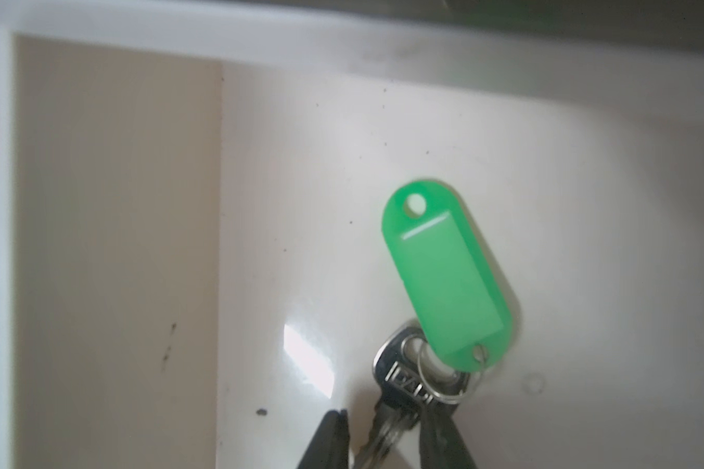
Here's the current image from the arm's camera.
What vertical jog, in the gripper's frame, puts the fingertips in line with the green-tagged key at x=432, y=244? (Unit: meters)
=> 0.041 m up
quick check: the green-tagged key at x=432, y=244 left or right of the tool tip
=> right
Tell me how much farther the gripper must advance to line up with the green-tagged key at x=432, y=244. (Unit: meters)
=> approximately 0.016 m
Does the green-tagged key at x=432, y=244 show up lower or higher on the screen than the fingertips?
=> higher
